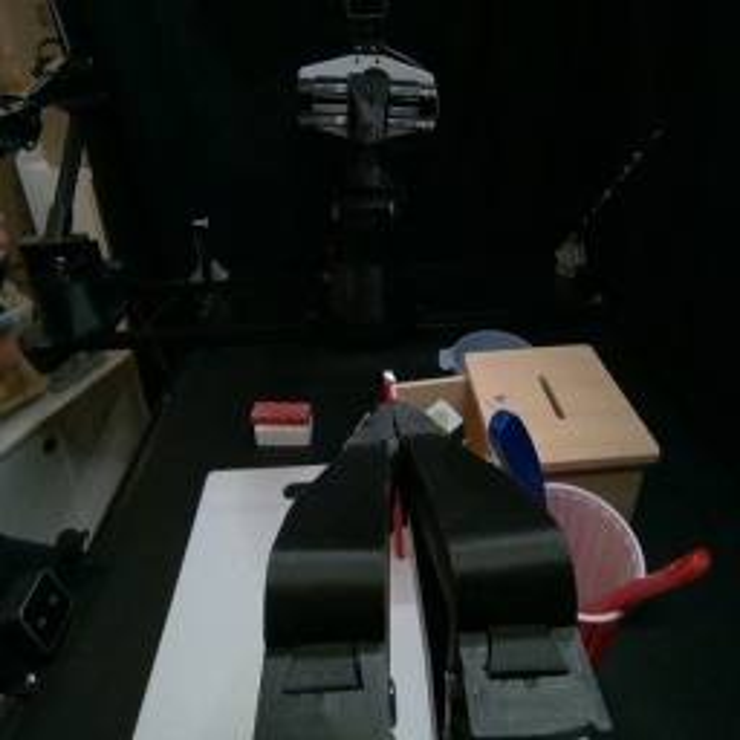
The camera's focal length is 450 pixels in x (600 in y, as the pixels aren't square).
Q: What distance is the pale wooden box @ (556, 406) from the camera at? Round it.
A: 46 cm.
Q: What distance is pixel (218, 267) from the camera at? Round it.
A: 106 cm.
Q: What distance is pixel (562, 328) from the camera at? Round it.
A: 79 cm.
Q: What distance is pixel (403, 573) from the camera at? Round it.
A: 45 cm.
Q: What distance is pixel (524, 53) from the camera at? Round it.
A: 86 cm.
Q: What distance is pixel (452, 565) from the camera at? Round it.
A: 8 cm.
